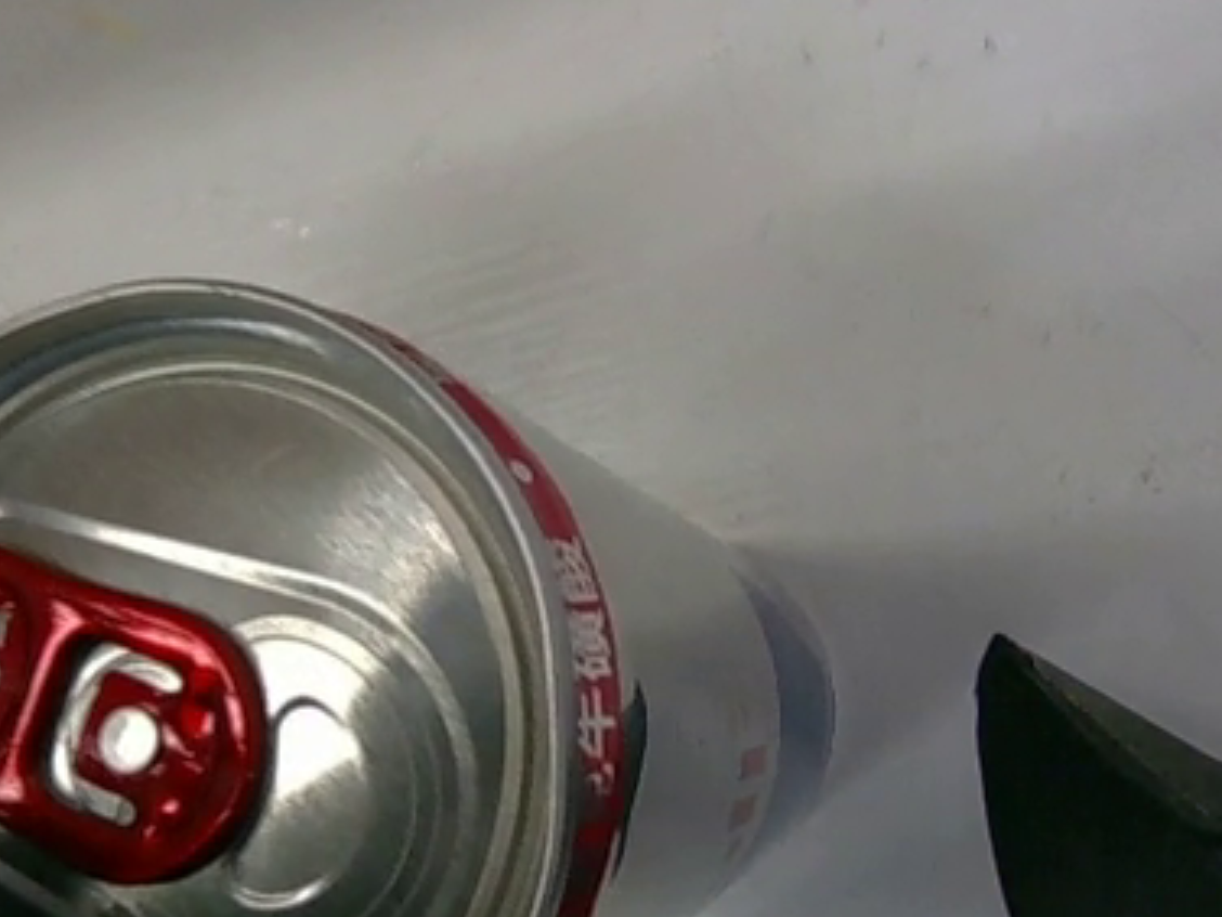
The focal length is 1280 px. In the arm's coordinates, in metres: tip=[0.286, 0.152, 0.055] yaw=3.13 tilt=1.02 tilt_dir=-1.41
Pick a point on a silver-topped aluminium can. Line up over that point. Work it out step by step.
Silver-topped aluminium can: pixel (245, 723)
Going straight down, the gripper lands at: (605, 682)
Offset right in the picture ≈ 0.002 m
Offset up in the picture ≈ -0.003 m
Picture right, in the arm's axes = (cos(yaw), sin(yaw)) = (cos(3.13), sin(3.13)) = (-1.000, 0.012)
Picture up, in the arm's axes = (-sin(yaw), cos(yaw)) = (-0.012, -1.000)
Move = offset right · picture right + offset up · picture up = 0.002 · (-1.000, 0.012) + (-0.003) · (-0.012, -1.000) = (-0.002, 0.003) m
New position = tip + move = (0.286, 0.152) + (-0.002, 0.003) = (0.284, 0.155) m
Distance to move = √((-0.002)² + 0.003²) = 0.004 m
Already lined up (within 0.02 m)? 0.004 < 0.02, so yes
